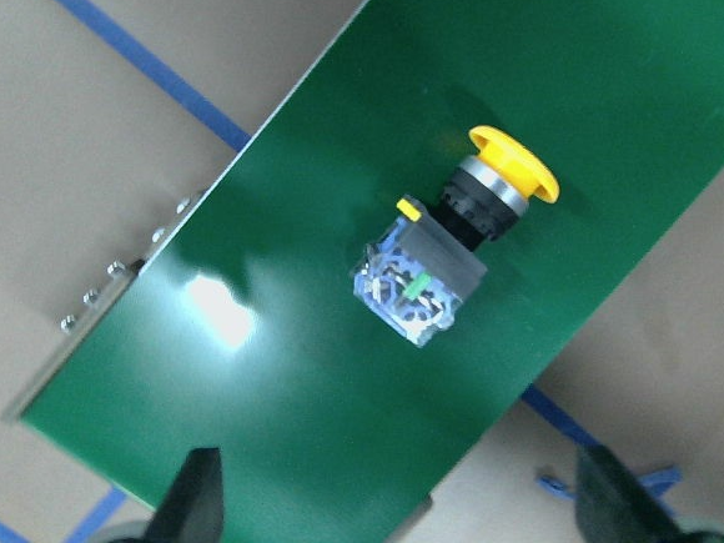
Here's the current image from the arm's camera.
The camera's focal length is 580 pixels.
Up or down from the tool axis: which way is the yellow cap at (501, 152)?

It's up.

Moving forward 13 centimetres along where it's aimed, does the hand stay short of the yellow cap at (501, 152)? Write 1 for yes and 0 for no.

0

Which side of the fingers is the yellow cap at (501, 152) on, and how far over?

About 0.039 metres right.

